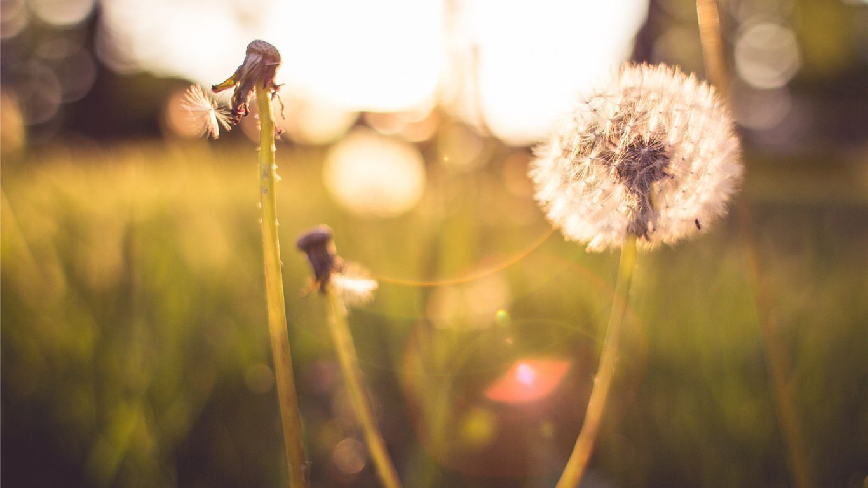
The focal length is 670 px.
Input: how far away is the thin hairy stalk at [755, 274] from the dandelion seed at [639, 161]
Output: ~40 millimeters
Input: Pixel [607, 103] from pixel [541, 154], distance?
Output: ~20 millimeters
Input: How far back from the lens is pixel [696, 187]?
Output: ~158 millimeters
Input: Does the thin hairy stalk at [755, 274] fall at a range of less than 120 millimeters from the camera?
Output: No
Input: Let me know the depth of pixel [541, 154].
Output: ~164 millimeters
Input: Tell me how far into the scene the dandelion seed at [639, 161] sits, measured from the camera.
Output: ~159 millimeters
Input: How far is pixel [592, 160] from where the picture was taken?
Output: ~164 millimeters
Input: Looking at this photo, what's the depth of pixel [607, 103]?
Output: ~161 millimeters
